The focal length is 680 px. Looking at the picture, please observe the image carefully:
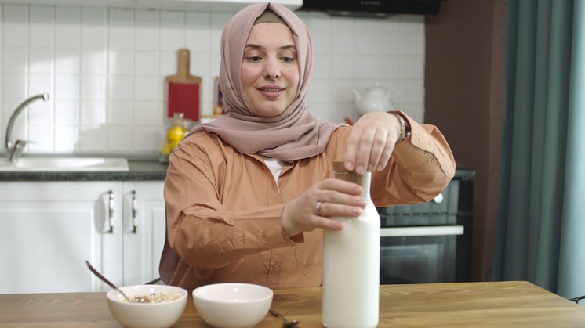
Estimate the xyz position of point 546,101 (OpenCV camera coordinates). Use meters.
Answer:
(0.90, -0.22, 2.41)

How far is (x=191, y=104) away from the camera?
10.2 feet

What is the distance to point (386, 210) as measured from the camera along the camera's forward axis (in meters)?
2.69

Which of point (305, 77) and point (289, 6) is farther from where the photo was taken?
point (289, 6)

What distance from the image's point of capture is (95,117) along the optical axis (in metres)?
3.06

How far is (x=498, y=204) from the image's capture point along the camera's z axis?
270cm

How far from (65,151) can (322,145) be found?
1781mm

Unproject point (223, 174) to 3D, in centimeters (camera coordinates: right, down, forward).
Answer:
(-16, 3, 159)

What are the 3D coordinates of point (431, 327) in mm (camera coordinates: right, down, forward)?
(217, 256, 1065)

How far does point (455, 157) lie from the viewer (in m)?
3.10

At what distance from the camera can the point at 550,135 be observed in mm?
2344

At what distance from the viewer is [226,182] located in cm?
157

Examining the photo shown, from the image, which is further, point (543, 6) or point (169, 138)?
point (169, 138)

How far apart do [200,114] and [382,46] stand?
3.14 ft

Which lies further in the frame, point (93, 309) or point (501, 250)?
point (501, 250)

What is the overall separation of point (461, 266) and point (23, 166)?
1.88 m

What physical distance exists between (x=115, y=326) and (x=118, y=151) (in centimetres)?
212

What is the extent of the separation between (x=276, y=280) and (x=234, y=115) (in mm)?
460

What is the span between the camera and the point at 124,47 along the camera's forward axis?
3078mm

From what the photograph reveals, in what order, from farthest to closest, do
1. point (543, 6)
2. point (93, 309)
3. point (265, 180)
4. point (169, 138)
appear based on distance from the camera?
point (169, 138) → point (543, 6) → point (265, 180) → point (93, 309)

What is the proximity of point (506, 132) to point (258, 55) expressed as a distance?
54.6 inches

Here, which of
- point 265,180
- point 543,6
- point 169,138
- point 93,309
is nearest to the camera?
point 93,309

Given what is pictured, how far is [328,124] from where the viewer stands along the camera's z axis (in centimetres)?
176
